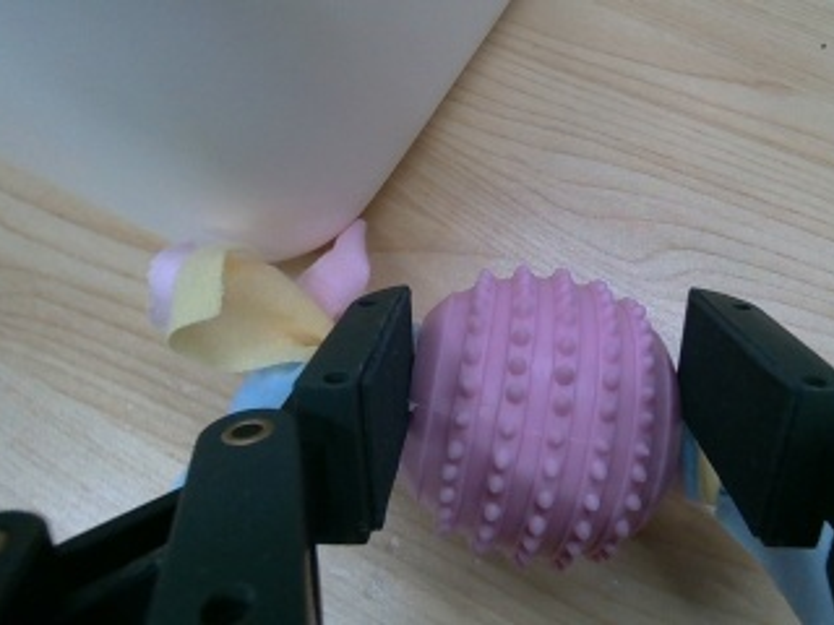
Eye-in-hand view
To pick up the pink ball, how wide is it across in centimeters? A rough figure will do. Say it as you would aloud.
five centimetres
